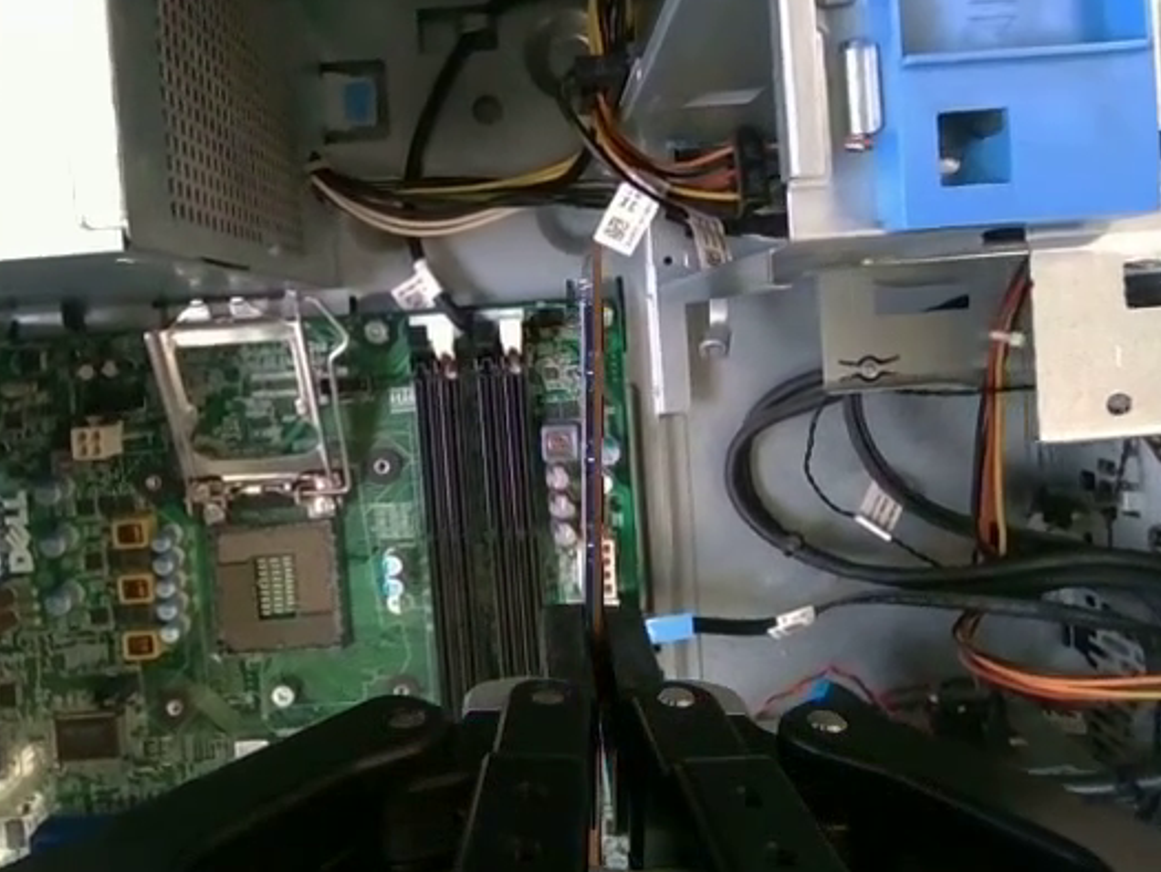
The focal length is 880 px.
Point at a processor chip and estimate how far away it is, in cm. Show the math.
Location: (279, 585)
Edges: (216, 591), (338, 582)
Apparent span = sqrt((338 - 216)**2 + (591 - 582)**2) = 122 px
Actual span ~ 4.0 cm
Distance = focal length * actual span / apparent span = 880 * 4.0 / 122 = 28.9 cm
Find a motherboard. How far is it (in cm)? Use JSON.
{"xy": [158, 634], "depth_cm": 28.5}
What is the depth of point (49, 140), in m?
0.139
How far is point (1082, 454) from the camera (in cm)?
29.0
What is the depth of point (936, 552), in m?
0.293
